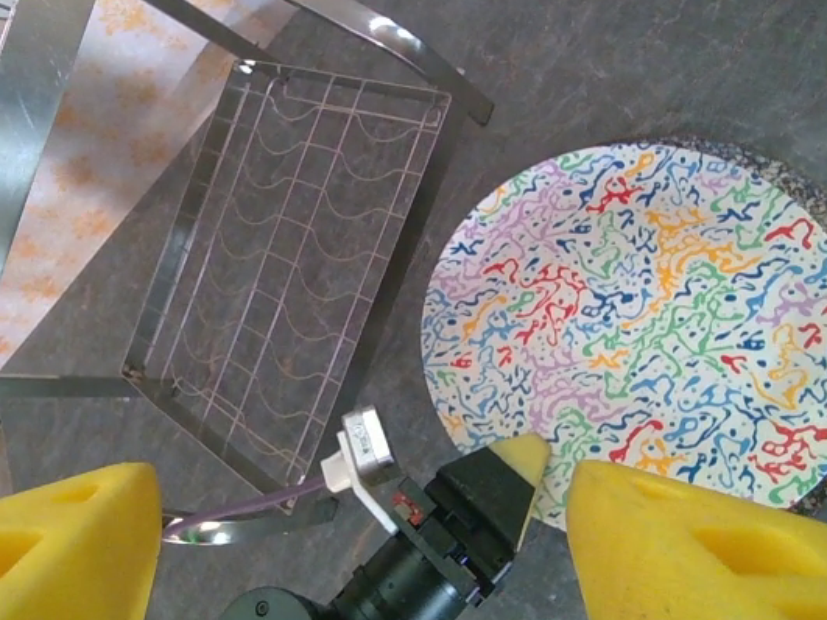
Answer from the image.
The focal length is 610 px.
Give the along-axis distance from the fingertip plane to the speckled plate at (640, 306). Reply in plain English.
Around 28.9 cm to go.

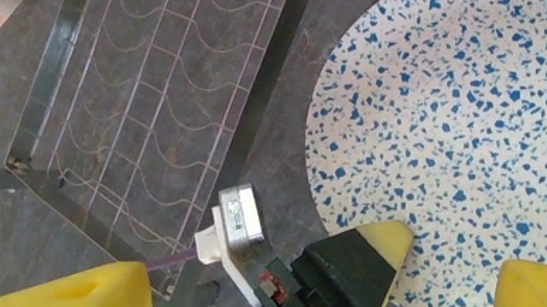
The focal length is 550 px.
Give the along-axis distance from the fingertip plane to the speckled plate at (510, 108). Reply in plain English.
Around 25.8 cm to go.

